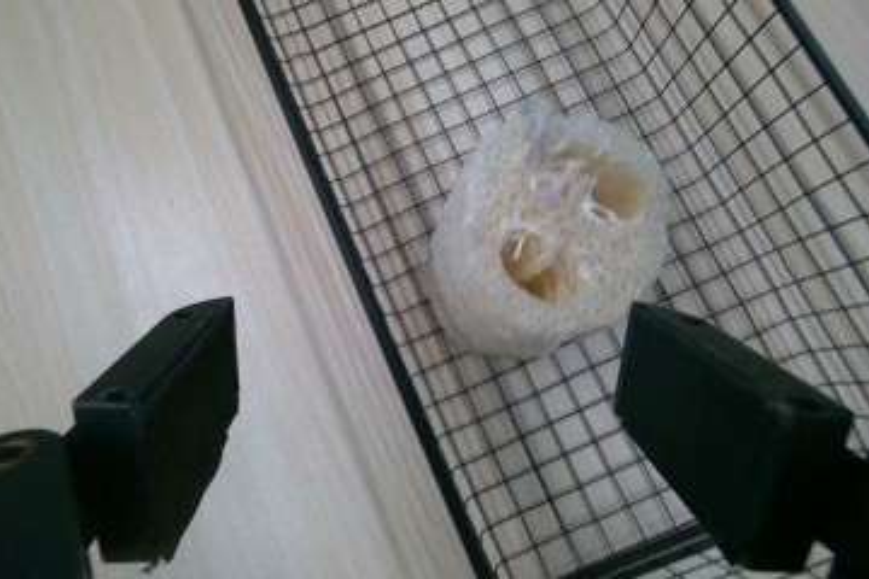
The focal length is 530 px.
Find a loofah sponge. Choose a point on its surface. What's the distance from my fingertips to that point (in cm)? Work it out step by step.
Where the fingertips would meet: at (416, 329), depth ≈ 11.2 cm
Loofah sponge: at (551, 227), depth ≈ 14.1 cm
Ahead = object depth - fingertip depth = 14.1 - 11.2 = 2.9 cm
Right of the fingertips ≈ 3.9 cm
Down from the fingertips ≈ -2.5 cm
Distance = √(ahead² + right² + down²) = √(2.9² + 3.9² + (-2.5)²) = 5.5 cm
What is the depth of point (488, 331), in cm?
15.2
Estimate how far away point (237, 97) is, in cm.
24.7
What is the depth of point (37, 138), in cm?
25.3
